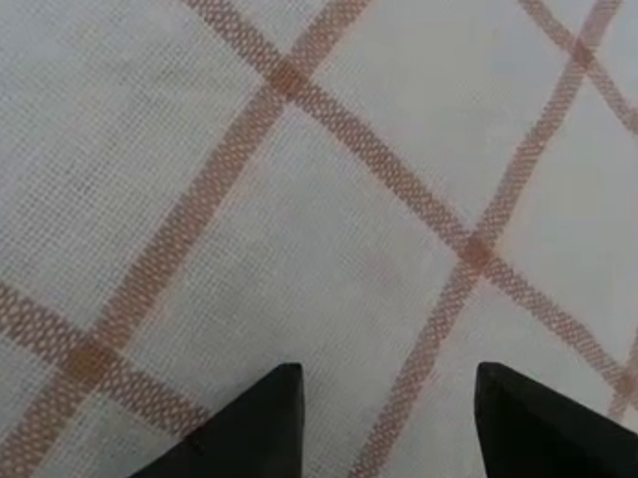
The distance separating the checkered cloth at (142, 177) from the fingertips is 6.2 cm.
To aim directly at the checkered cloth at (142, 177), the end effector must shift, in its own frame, up.
